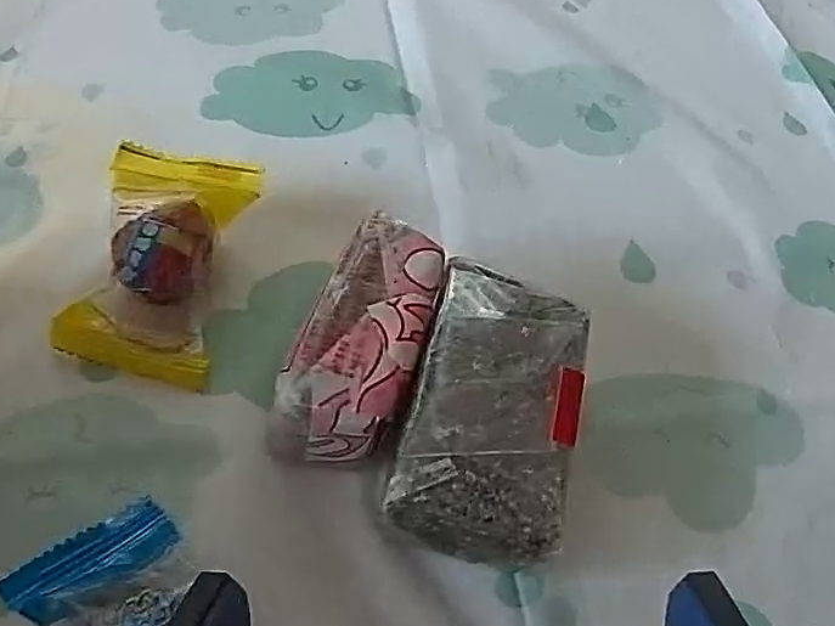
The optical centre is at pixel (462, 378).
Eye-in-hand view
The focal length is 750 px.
- Roughly where is the pink-patterned pack relative to the camera, in mm? Use x forward, y right, z down for the axes and give x, y, z.
= (150, -20, -10)
